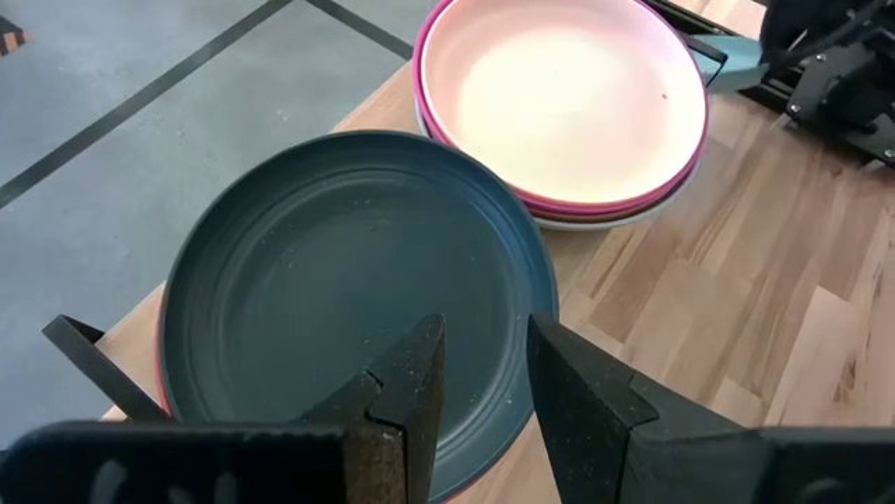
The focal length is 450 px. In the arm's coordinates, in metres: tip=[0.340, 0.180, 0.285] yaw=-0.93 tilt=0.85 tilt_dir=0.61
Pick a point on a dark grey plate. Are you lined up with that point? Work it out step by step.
Dark grey plate: at (351, 282)
Spot straight below the gripper: (464, 416)
Offset right in the picture ≈ -0.060 m
Offset up in the picture ≈ 0.070 m
Picture right, in the arm's axes = (cos(yaw), sin(yaw)) = (cos(-0.93), sin(-0.93)) = (0.598, -0.802)
Picture up, in the arm's axes = (-sin(yaw), cos(yaw)) = (0.802, 0.598)
Move = offset right × picture right + offset up × picture up = -0.060 × (0.598, -0.802) + 0.070 × (0.802, 0.598) = (0.020, 0.090) m
New position = tip + move = (0.340, 0.180) + (0.020, 0.090) = (0.360, 0.270) m
Length of the move = √(0.020² + 0.090²) = 0.092 m
Lined up (within 0.02 m)? 0.092 ≥ 0.02, so no
